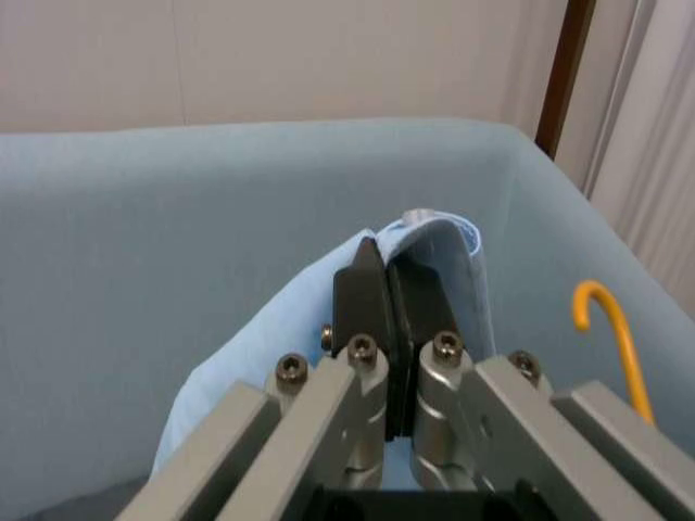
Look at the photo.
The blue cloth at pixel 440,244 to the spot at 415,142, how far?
0.538 m
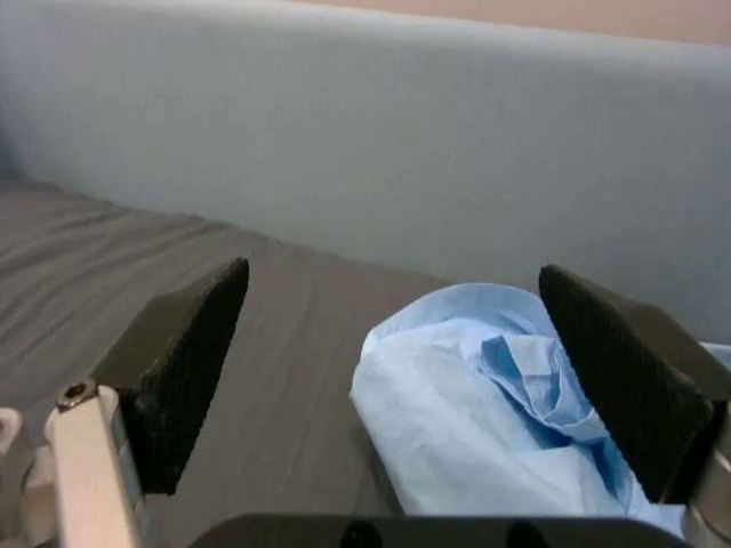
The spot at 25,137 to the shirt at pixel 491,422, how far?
1.128 m
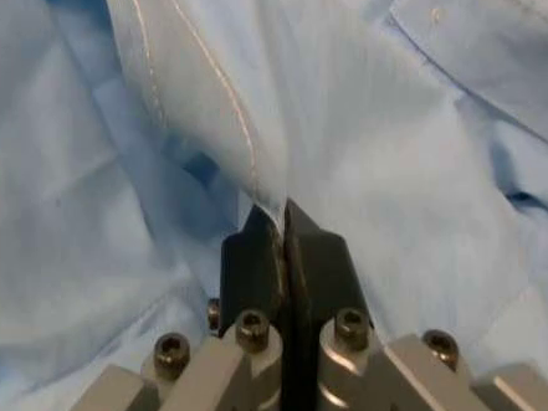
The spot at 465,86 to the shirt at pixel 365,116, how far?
0.049 m
